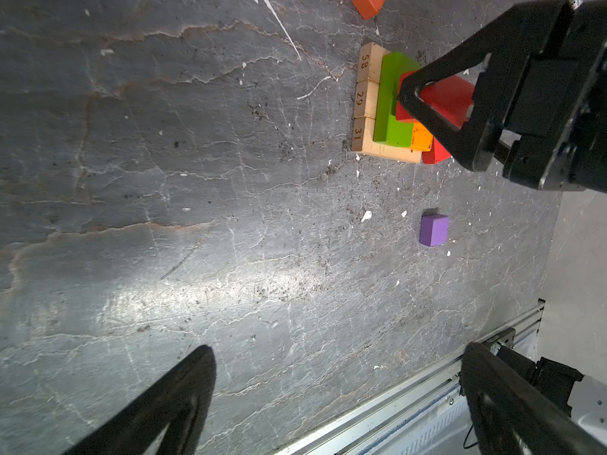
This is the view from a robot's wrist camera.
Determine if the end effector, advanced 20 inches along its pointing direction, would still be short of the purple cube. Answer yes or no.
No
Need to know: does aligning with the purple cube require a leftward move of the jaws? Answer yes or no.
No
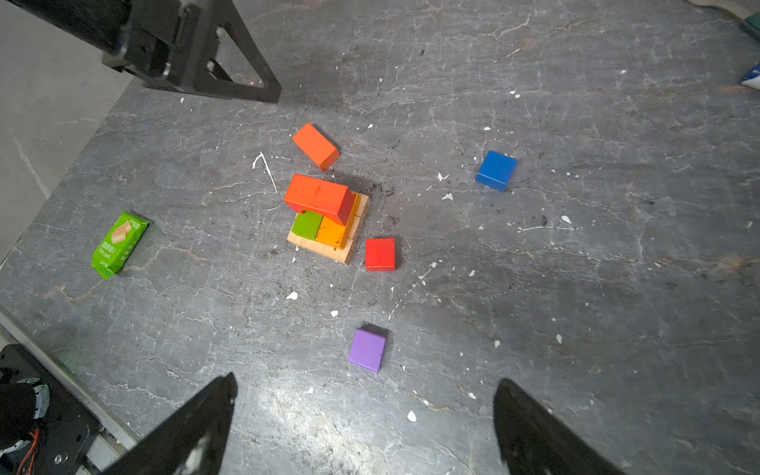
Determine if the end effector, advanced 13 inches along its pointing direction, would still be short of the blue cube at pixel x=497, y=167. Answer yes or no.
No
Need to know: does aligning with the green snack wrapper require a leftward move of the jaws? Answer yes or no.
Yes
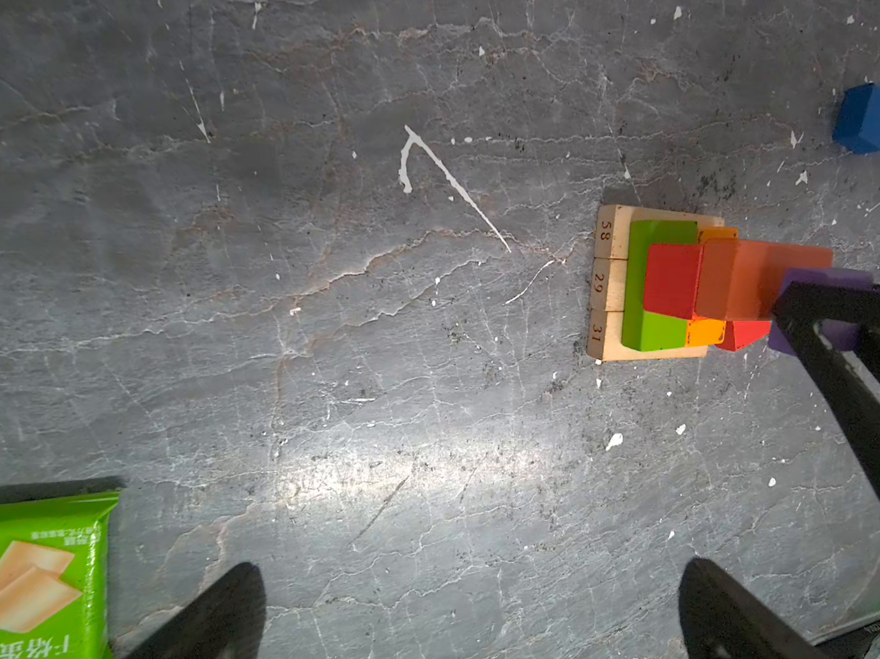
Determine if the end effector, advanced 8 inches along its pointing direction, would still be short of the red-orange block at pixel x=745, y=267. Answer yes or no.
No
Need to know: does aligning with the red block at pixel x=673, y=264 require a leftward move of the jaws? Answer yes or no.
No
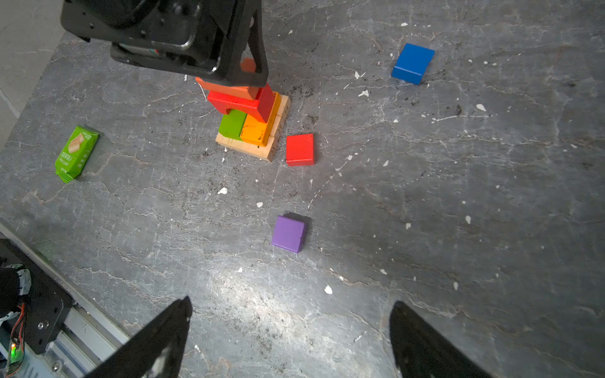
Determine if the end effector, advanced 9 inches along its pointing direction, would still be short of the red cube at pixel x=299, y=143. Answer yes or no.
No
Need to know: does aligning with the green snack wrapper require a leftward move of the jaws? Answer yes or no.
Yes
